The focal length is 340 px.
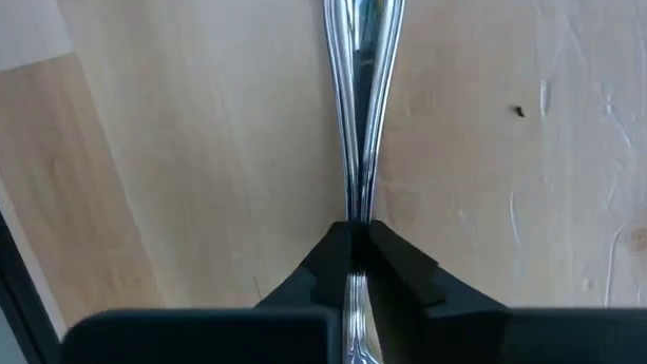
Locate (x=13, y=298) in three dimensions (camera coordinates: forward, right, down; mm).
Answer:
(131, -119, 44)

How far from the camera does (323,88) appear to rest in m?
0.095

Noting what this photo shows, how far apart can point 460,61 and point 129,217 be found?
0.114 metres

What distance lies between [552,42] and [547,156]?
1.15 inches

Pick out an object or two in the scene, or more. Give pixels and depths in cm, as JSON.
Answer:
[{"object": "utensil", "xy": [356, 85], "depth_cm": 9.3}]

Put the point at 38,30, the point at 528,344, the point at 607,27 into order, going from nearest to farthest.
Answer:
1. the point at 528,344
2. the point at 607,27
3. the point at 38,30

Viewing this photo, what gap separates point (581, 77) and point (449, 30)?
3.6 centimetres

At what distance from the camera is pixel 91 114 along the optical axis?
0.107 metres

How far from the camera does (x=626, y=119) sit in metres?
0.086

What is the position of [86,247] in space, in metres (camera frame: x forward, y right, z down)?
(0.122, -0.085, 0.023)

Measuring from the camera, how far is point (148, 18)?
97 mm

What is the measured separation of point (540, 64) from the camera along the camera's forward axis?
8.5 cm

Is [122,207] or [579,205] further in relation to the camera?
[122,207]

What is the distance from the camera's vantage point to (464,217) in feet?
0.325

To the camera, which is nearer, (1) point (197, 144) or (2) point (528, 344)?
(2) point (528, 344)

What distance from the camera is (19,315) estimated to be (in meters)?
0.133

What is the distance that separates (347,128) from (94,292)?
112mm

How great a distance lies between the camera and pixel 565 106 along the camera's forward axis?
8.7cm
